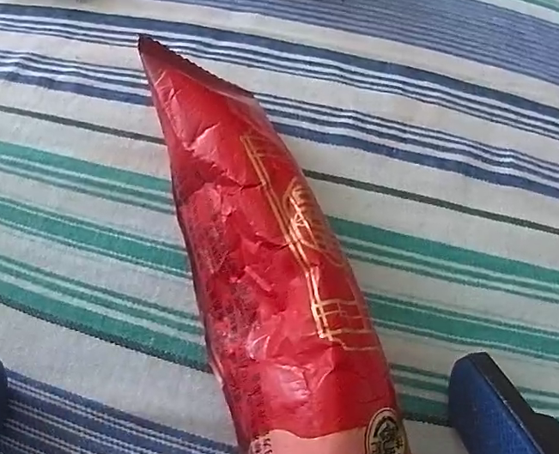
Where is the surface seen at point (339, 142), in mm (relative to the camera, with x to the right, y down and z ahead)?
(18, -25, 156)

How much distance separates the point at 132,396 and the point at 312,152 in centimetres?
8.4

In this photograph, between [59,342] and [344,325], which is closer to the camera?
[344,325]

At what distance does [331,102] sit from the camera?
165 millimetres

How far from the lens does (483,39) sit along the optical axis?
19.7cm

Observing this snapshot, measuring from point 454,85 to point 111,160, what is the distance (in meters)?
0.12

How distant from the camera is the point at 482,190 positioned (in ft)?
0.49

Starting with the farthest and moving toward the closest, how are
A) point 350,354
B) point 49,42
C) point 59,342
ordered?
point 49,42 → point 59,342 → point 350,354

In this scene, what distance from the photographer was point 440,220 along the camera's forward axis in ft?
0.47

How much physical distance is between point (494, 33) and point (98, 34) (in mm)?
160

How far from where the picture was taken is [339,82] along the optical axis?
0.17m

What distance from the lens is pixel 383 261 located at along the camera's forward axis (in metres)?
0.13

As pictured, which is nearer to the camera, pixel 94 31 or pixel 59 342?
pixel 59 342

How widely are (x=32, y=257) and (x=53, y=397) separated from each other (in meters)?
0.04

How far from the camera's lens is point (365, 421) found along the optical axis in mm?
84

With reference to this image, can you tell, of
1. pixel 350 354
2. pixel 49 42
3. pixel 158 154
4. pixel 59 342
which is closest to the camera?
pixel 350 354

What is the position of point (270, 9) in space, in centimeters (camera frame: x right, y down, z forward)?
(-0.2, -8.4, 19.4)

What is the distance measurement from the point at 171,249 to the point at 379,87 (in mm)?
90

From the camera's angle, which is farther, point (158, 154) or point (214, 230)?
point (158, 154)

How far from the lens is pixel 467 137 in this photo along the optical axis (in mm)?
162

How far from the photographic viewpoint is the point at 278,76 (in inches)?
6.72

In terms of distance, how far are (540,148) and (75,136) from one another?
0.493 feet

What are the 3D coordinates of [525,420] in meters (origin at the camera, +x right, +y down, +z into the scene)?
(0.046, 0.035, 0.085)
